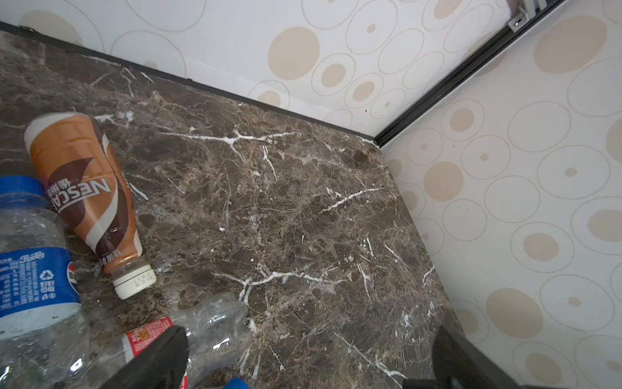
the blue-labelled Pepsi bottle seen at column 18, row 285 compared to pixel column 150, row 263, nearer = The blue-labelled Pepsi bottle seen at column 18, row 285.
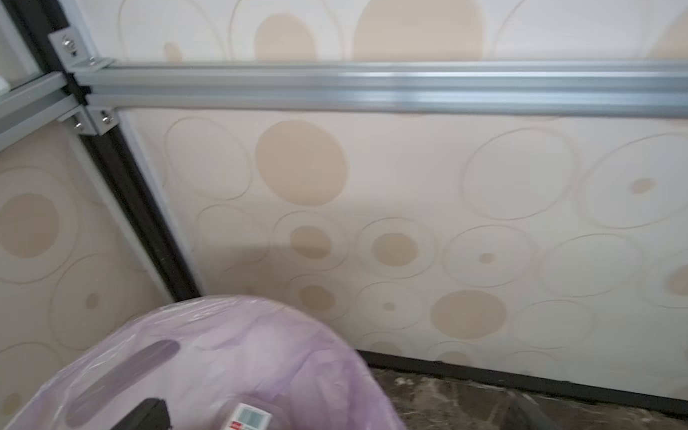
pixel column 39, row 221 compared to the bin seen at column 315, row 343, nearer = The bin seen at column 315, row 343.
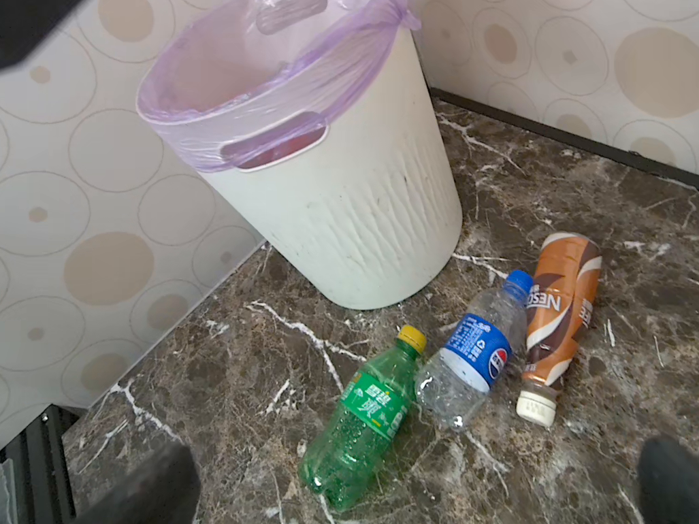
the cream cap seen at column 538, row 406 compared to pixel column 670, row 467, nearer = Pixel column 670, row 467.
